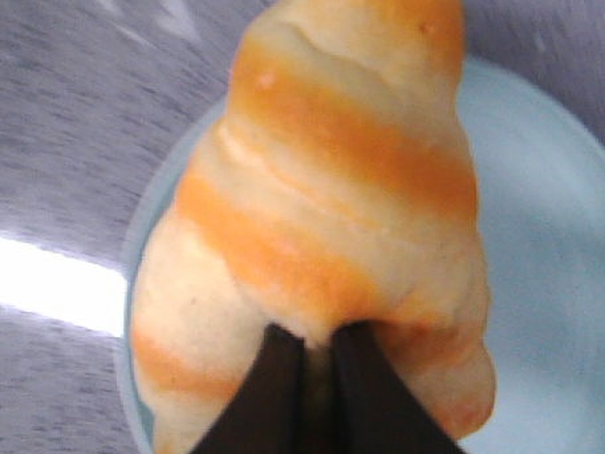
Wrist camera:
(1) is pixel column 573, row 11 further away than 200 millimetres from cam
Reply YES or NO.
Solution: YES
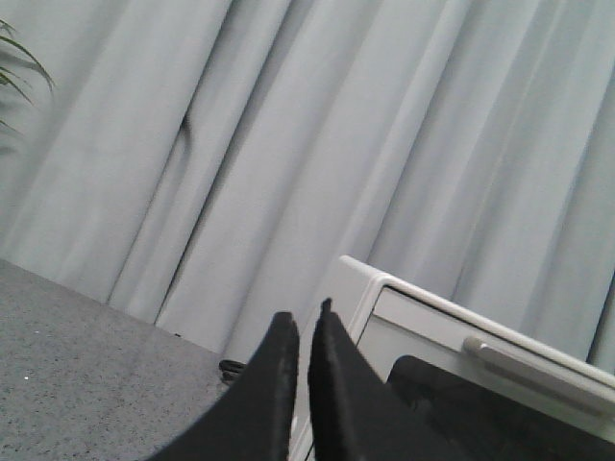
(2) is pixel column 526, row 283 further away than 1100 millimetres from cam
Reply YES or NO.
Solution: NO
